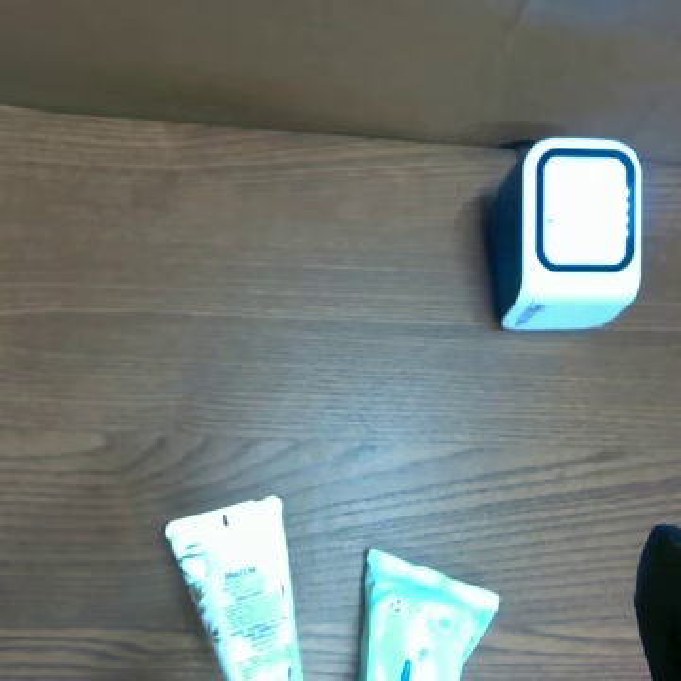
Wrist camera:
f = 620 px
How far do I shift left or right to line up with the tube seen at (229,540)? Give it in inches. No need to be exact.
To line the gripper up with the tube seen at (229,540), it needs to move 2 inches to the left.

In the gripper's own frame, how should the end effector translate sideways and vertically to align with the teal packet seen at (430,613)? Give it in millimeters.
Aligning the claw with the teal packet seen at (430,613) in the gripper's own frame takes 80 millimeters to the right and 253 millimeters down.

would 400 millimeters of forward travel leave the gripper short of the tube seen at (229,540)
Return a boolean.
false

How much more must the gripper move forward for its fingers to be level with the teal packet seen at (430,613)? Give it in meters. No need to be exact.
In the pointing direction, the distance still to close between the jaws and the teal packet seen at (430,613) is 0.20 meters.

